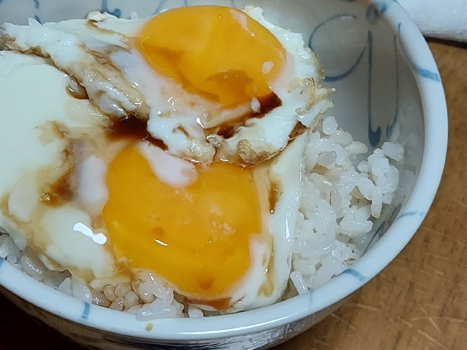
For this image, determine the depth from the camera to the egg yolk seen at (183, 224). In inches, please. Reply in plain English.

The egg yolk seen at (183, 224) is at a depth of 8.8 in.

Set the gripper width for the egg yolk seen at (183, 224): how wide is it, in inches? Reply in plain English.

The true width of the egg yolk seen at (183, 224) is 1.5 in.

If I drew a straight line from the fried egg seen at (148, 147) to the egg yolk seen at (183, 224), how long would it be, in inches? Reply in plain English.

The segment joining the fried egg seen at (148, 147) and the egg yolk seen at (183, 224) has a length of 1.0 in.

